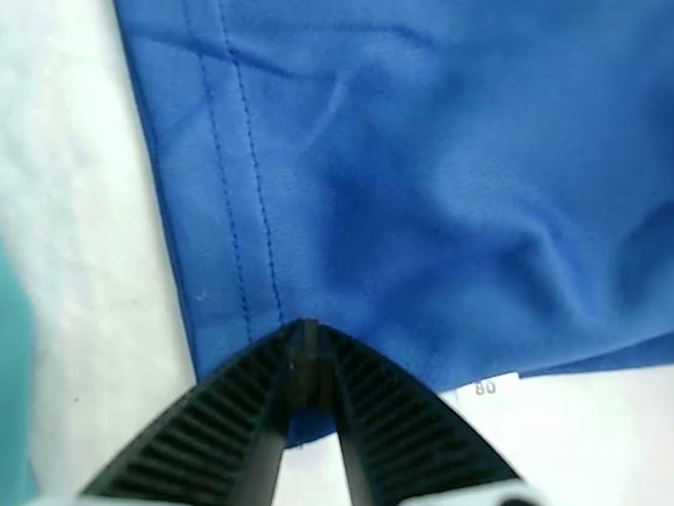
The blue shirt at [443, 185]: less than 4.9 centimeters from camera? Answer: No.
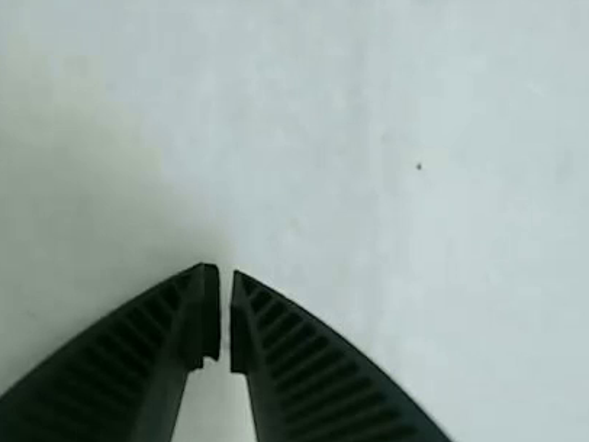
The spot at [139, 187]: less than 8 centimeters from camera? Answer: No.
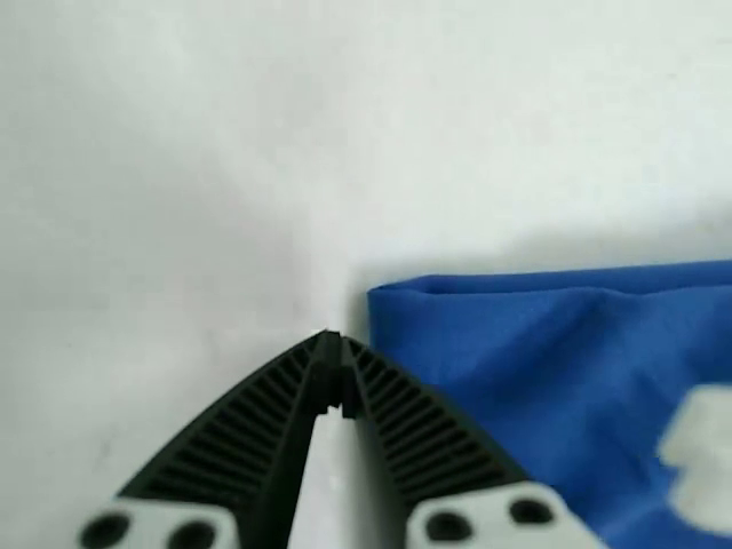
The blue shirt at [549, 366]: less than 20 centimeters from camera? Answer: Yes.
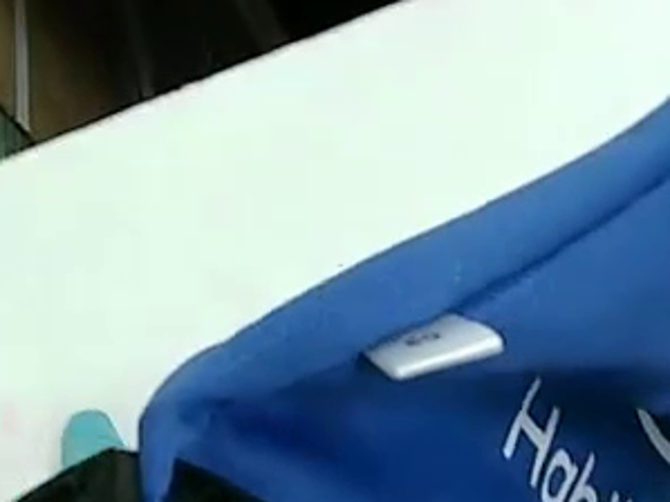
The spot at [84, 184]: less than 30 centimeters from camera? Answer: No.
